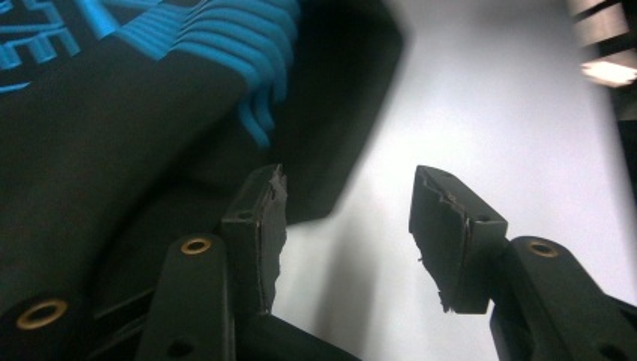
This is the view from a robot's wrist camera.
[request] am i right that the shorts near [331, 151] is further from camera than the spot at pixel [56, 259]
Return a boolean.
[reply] True
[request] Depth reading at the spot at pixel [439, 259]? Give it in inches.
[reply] ~3.3 inches
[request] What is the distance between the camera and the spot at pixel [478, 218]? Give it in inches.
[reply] ~2.8 inches
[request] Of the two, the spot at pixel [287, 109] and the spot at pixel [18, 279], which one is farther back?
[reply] The spot at pixel [287, 109]
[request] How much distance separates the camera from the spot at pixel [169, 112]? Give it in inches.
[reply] ~4.5 inches
